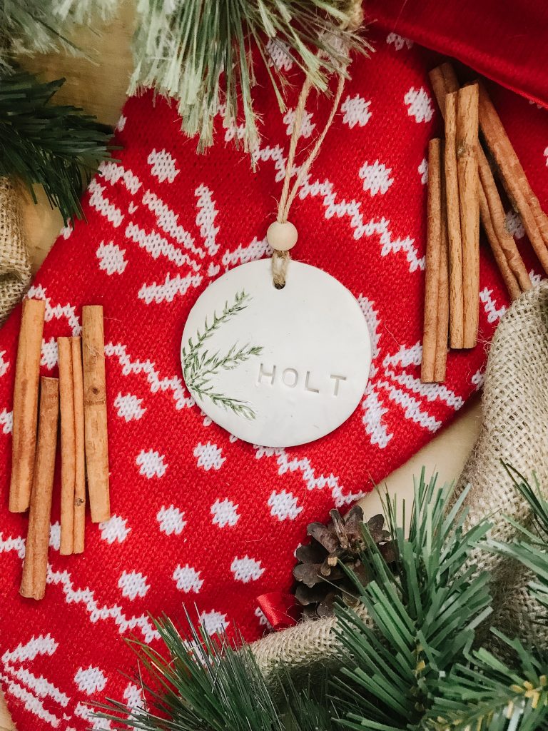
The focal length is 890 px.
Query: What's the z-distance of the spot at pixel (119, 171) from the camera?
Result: Around 35.5 centimeters.
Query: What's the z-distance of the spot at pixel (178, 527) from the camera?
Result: Around 36.0 centimeters.
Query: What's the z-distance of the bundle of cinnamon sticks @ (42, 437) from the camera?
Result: Around 36.0 centimeters.
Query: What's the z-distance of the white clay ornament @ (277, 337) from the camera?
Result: Around 34.6 centimeters.
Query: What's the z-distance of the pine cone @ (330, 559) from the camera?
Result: Around 33.8 centimeters.
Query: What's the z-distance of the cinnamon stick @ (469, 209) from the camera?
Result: Around 33.7 centimeters.
